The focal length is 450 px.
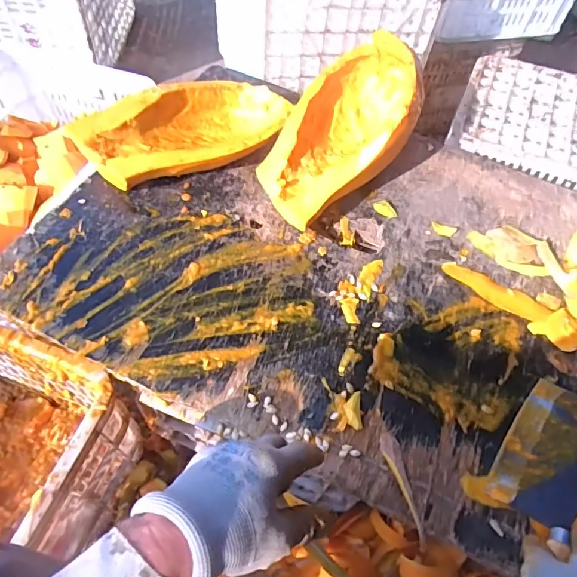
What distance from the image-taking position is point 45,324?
54.8 centimetres

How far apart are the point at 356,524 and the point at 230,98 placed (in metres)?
0.70

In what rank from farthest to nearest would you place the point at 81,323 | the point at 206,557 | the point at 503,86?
the point at 503,86 → the point at 81,323 → the point at 206,557

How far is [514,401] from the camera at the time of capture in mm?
536

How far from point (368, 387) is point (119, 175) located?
46.1 centimetres

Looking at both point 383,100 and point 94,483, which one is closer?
point 94,483

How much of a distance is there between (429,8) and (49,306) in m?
0.84

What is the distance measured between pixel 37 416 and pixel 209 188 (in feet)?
1.55

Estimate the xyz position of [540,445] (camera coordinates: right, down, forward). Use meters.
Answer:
(0.279, 0.174, 0.494)

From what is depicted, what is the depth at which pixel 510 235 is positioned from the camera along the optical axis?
0.68 meters

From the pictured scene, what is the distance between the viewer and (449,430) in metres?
0.52

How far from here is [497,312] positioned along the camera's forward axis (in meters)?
0.61

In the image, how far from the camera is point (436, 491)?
47.9 cm

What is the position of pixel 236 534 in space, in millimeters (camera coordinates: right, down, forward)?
(-31, 147, 266)

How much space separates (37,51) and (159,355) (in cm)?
105.8

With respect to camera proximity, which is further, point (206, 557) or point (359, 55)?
point (359, 55)

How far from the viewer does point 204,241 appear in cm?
64.5

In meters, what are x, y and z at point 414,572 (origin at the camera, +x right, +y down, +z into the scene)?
(0.164, 0.369, 0.581)

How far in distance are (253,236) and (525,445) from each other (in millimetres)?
435

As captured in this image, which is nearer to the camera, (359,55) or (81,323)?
(81,323)

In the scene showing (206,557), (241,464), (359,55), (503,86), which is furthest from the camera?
(503,86)

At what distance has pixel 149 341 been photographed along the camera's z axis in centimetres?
55.2

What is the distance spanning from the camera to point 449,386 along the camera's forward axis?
54.4cm
